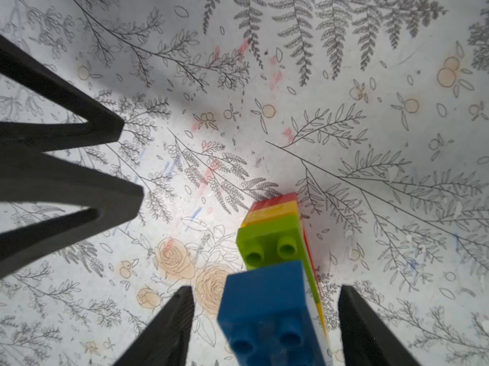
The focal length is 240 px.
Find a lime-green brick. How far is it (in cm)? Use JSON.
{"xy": [270, 241], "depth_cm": 11.4}
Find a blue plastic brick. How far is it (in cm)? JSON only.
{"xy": [270, 322], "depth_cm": 8.0}
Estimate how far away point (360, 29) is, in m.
0.15
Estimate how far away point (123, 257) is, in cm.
18.4
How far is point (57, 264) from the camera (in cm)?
19.2
